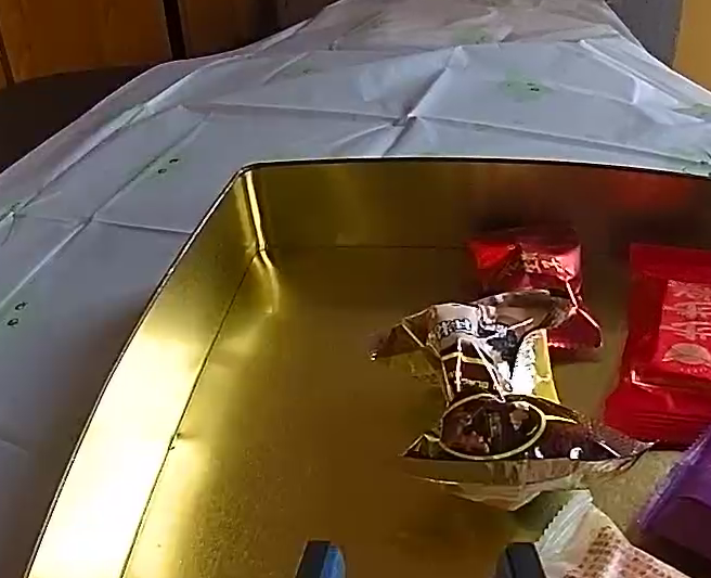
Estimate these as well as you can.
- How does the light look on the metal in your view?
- Bright light is glaring off the shiny metal on the left side.
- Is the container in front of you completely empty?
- No, there are several wrapped items in it.
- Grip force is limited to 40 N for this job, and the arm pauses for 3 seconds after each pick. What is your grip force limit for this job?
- My grip force limit is 40 N.
- Give me the depth of the brown-gold candy at (488, 408).
- 0.197 metres.
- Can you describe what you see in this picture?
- I see an open gold-coloured tin holding several wrapped sweets or snacks in red, brown, purple and pale wrappers, set on a creased whitish cover, with the tips of my gripper at the bottom edge.
